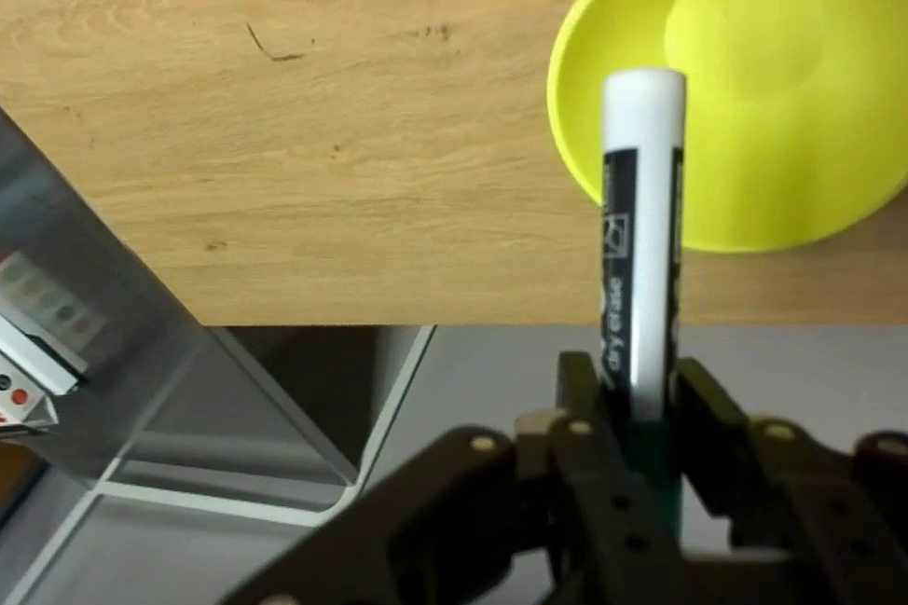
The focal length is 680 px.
> What's the camera's distance to the marker at (639,243)? Answer in centimeters. No need to be exact. Tell me briefly.
Depth: 14 cm.
> Longest visible extent of the marker at (639,243)? Answer in centimeters. No need to be exact. Tell me briefly.
Probably 8 cm.
